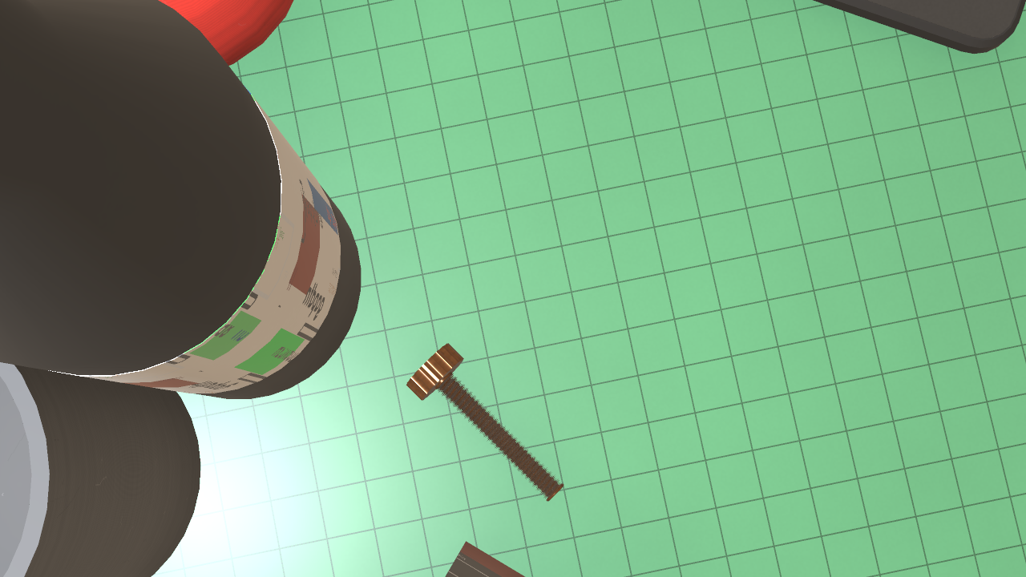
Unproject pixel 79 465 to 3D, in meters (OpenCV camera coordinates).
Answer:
(-0.078, 0.032, 0.245)

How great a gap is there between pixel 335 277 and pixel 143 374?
0.236ft

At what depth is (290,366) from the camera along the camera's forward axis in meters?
0.307

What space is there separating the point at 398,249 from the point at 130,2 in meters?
0.152

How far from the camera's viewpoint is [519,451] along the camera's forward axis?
12.90 inches

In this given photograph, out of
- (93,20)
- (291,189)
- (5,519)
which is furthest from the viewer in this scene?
(5,519)

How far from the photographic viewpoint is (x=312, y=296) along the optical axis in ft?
0.907

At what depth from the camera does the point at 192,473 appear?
1.081ft

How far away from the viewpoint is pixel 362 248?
0.343m

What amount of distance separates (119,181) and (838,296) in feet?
0.695

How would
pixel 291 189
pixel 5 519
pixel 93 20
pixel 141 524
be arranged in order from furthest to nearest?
pixel 5 519, pixel 141 524, pixel 291 189, pixel 93 20

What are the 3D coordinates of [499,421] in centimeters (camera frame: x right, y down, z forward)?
(-0.3, 3.3, 33.8)

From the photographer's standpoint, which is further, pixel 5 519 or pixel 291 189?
pixel 5 519

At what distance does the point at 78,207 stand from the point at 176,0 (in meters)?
0.134

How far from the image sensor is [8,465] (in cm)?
33.4

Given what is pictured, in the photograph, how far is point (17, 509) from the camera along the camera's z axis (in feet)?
1.091

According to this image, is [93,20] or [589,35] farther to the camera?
[589,35]

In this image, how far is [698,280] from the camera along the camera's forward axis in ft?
1.122

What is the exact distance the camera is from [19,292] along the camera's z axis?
180 millimetres

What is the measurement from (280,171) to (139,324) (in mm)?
43

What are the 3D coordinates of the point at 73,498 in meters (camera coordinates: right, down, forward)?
(-0.078, 0.037, 0.242)

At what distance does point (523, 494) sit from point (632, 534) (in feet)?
0.093
